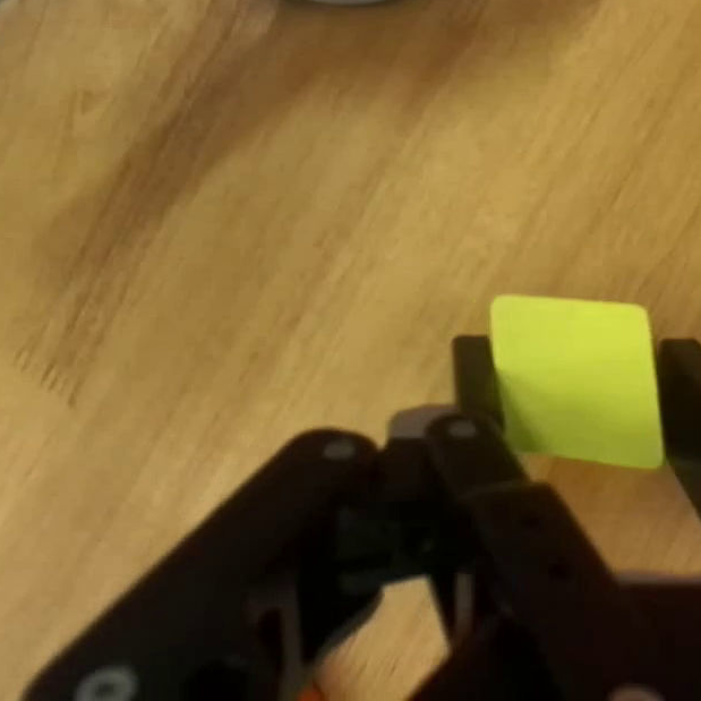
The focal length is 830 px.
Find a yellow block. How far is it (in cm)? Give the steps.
Location: (570, 345)
Endpoints: (576, 300), (576, 459)
Size in the image = 459 - 300 = 159 px
Physical size ≈ 2.9 cm
Depth = focal length × physical size / size in the image = 830 × 2.9 / 159 = 15.1 cm
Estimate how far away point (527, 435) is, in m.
0.150
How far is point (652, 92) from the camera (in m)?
0.187
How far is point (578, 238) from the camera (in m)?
0.186
